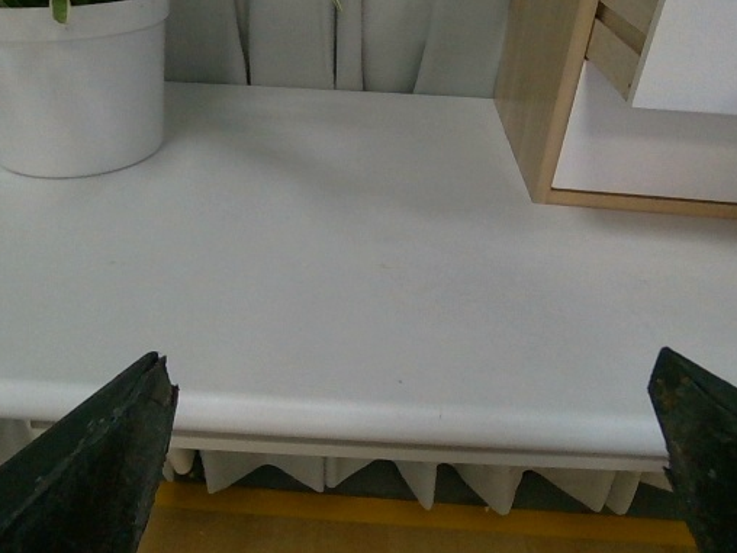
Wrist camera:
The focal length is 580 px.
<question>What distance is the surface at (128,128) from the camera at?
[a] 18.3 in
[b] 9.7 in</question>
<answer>a</answer>
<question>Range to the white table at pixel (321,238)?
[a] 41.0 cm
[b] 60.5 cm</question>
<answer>a</answer>
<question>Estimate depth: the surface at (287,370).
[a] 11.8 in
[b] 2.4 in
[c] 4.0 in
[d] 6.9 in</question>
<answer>a</answer>
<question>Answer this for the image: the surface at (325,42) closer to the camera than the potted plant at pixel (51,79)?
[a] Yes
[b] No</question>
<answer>b</answer>
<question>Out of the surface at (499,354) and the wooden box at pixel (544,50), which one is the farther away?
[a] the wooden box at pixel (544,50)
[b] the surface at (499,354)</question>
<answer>a</answer>
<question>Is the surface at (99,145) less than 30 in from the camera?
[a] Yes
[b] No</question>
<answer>a</answer>
